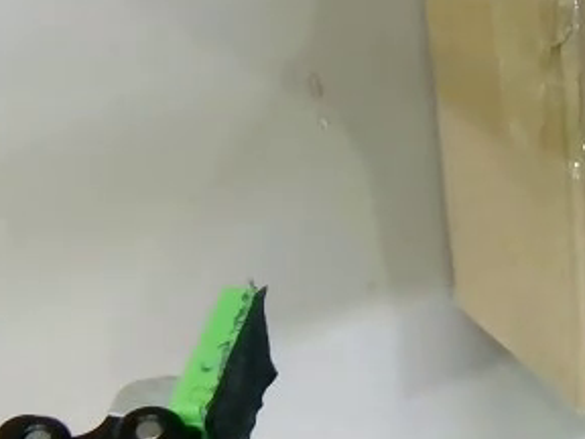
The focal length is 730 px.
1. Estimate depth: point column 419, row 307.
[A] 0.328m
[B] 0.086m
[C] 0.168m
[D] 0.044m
[A] 0.328m
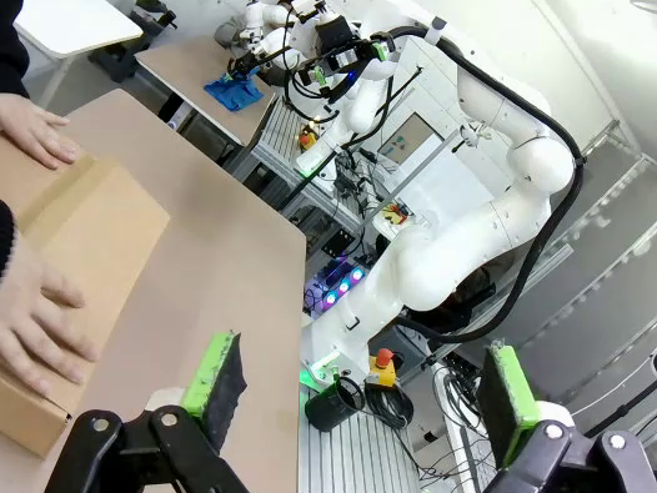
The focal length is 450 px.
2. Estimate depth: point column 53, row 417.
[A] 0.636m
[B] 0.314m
[B] 0.314m
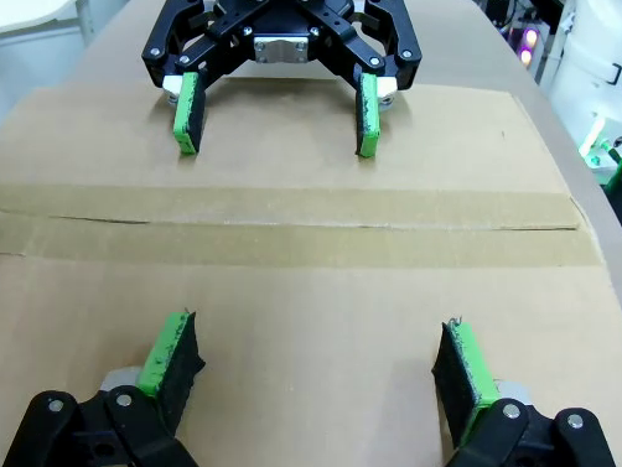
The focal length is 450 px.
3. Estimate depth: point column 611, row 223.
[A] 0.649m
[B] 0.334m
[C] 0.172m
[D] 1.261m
[B] 0.334m
